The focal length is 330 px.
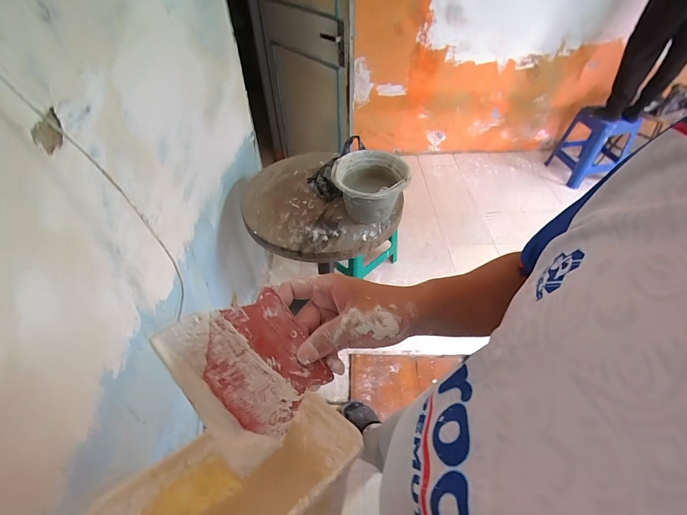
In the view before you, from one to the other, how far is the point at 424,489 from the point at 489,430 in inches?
4.19

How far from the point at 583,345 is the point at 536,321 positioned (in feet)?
0.148

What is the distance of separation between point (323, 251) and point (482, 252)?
4.490 ft

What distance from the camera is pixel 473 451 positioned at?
0.253 metres

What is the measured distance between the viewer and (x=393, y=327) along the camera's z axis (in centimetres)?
30.2

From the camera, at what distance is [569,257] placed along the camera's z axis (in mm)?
239

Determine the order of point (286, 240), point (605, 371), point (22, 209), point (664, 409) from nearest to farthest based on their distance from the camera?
point (664, 409) < point (605, 371) < point (22, 209) < point (286, 240)

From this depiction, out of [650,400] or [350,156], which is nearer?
[650,400]

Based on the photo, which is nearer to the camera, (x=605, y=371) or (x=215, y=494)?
(x=605, y=371)

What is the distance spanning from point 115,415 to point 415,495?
62.5 cm

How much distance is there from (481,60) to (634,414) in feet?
8.885

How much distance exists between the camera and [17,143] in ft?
1.519

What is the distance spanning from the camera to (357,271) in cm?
186.0

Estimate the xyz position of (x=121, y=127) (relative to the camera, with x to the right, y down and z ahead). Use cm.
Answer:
(-46.0, -26.9, 69.1)

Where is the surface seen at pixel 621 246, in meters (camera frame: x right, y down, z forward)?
(0.170, -0.007, 0.204)

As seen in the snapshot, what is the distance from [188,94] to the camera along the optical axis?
1.251 meters

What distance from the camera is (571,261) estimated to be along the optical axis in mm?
237

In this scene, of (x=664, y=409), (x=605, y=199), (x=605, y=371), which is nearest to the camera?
(x=664, y=409)

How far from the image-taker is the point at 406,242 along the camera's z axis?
195.3cm

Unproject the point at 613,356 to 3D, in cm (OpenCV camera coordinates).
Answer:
(14.1, 5.2, 17.5)

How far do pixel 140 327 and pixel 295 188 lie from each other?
2.609 feet

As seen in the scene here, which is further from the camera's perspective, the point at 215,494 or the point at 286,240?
the point at 286,240

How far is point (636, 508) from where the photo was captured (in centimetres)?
14.2
